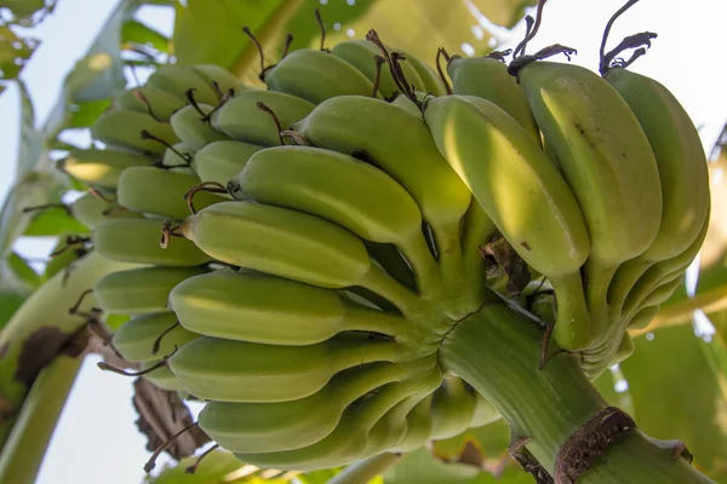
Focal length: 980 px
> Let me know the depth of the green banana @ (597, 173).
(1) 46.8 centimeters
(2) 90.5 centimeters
1
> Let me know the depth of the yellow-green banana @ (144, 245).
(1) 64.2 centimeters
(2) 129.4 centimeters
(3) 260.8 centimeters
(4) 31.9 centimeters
1
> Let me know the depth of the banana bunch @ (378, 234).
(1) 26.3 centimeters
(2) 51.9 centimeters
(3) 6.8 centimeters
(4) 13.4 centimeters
2
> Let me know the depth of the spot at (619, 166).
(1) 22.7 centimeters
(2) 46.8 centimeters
2
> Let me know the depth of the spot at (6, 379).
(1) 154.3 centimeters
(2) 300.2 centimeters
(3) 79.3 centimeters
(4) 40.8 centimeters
3
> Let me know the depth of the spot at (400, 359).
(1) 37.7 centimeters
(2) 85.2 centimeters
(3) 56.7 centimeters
3
